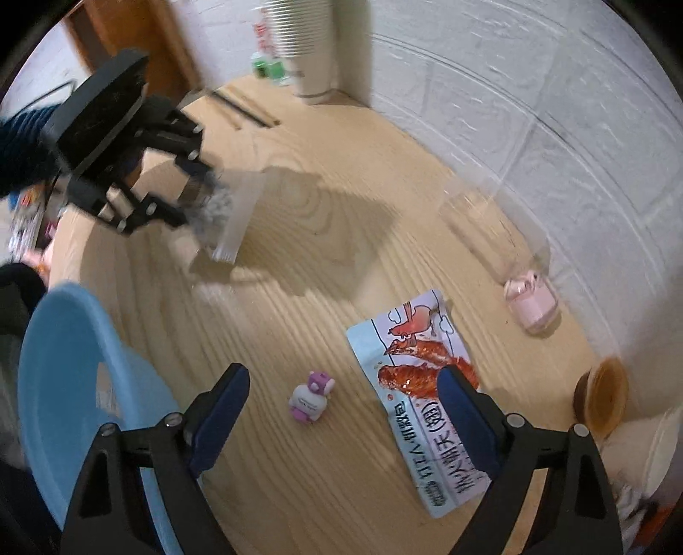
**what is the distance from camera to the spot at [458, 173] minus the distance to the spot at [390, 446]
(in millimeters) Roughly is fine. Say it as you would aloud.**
Seventy-one millimetres.

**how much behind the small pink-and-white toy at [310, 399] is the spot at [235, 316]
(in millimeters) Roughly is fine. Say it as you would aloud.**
Twenty-eight millimetres.

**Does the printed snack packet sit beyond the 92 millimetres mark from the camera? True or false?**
True.

